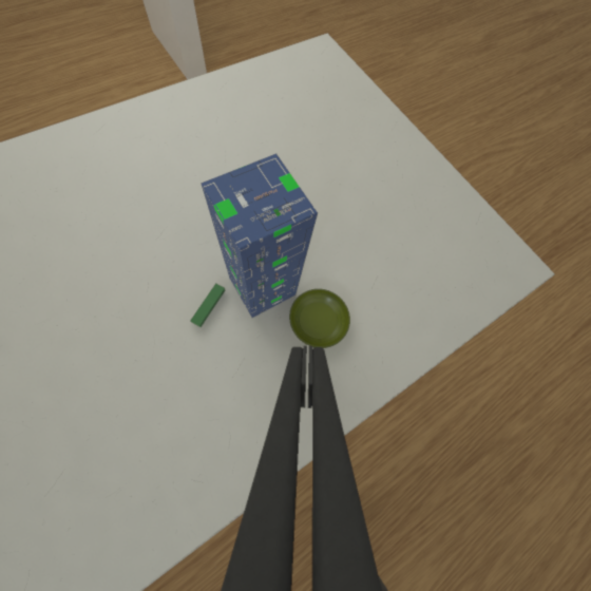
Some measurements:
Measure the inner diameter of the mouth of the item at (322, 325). 8cm
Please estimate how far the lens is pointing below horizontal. 70 deg
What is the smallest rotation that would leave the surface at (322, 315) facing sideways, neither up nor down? 90 deg
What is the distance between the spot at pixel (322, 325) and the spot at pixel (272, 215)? 22cm
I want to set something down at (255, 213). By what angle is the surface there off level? 0 deg
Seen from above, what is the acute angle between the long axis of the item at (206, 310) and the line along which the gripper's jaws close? 64 deg
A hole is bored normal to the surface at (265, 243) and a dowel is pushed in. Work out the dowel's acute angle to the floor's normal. 89 deg
